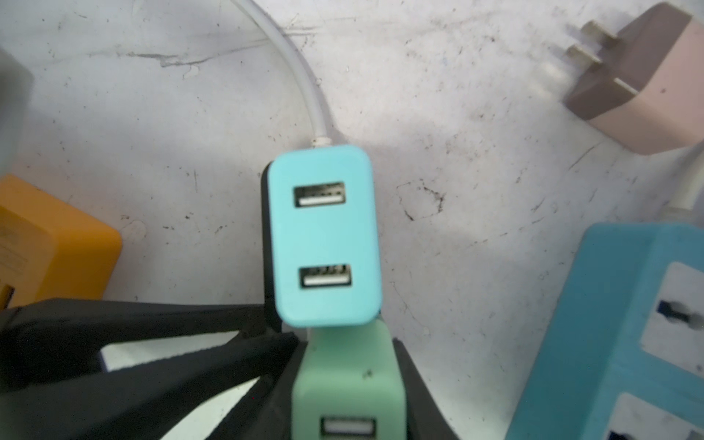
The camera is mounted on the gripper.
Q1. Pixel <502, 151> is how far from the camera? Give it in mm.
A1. around 129 mm

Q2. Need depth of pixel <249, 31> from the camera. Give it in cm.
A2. around 14.4 cm

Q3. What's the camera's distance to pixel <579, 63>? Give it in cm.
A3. around 12.9 cm

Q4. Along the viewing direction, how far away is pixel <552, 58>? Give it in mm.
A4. around 130 mm

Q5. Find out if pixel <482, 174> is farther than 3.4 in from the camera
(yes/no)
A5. yes

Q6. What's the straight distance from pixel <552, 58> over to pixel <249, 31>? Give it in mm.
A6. around 167 mm

